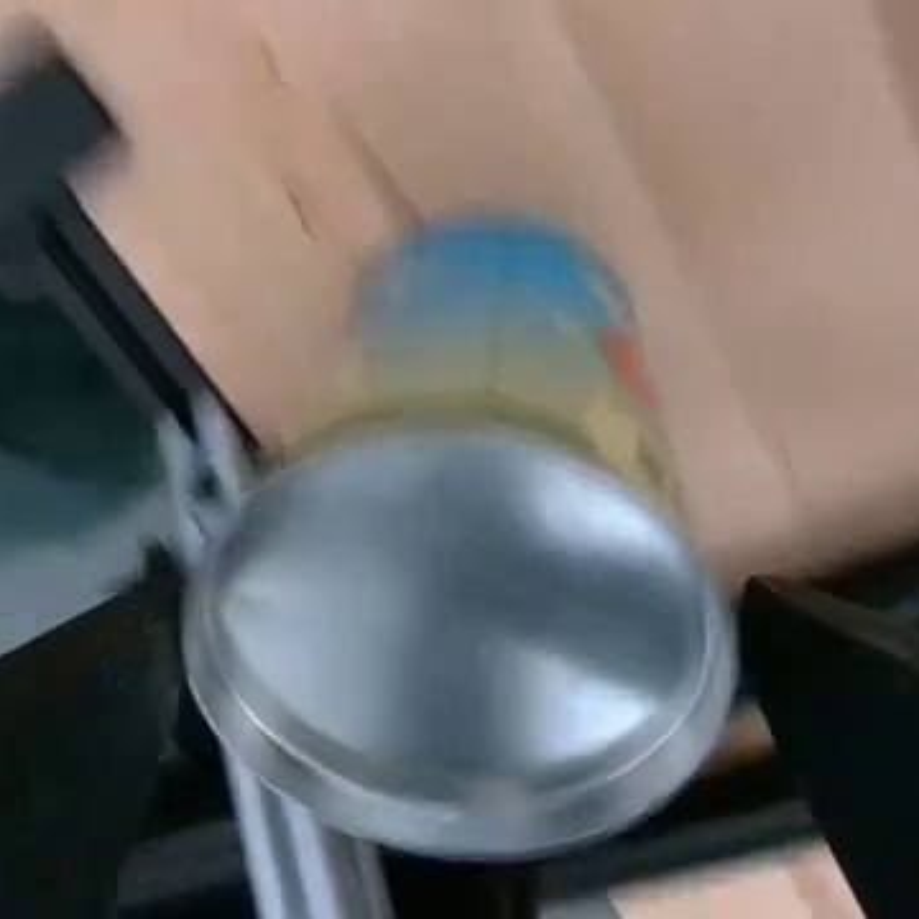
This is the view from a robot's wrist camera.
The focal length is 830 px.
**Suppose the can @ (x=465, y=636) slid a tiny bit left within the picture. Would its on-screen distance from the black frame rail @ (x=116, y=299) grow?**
no

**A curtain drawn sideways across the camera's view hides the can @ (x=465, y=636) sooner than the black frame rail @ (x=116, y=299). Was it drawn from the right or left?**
right

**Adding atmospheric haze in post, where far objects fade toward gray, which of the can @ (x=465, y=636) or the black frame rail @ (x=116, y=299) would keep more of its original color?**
the can

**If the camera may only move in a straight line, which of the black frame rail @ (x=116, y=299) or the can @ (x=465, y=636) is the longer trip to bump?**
the black frame rail

